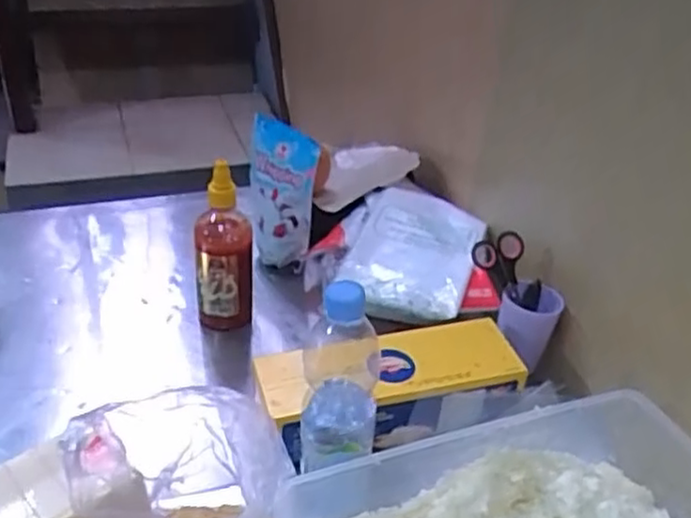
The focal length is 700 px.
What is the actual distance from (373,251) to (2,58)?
5.790 feet

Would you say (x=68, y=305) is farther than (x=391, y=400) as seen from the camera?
Yes

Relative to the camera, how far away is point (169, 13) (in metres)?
2.47

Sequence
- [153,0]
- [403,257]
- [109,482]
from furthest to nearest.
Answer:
[153,0], [403,257], [109,482]

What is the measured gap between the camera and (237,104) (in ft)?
7.31

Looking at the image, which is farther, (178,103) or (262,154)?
(178,103)

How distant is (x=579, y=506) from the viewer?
0.59 metres

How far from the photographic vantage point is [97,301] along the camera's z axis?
36.17 inches

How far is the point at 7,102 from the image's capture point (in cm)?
224.5

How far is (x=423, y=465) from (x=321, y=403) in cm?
10.4

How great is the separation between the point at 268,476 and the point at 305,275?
1.463 feet

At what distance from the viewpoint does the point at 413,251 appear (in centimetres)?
90.3

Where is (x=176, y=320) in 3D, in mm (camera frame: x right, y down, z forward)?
(-217, 79, 902)

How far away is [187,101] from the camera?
7.259ft

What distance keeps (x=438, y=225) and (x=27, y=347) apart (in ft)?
1.78

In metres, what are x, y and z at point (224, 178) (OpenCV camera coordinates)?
(-0.137, -0.091, 0.795)

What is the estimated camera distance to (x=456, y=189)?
1.07m

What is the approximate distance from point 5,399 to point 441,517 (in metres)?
0.50

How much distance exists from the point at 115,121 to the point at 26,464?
1468 millimetres

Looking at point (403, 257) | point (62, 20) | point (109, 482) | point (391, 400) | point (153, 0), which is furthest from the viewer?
point (153, 0)

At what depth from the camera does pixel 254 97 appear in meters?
2.23

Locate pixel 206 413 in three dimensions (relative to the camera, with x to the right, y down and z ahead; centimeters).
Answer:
(-12.4, 13.7, 62.3)

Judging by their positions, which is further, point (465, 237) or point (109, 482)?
point (465, 237)
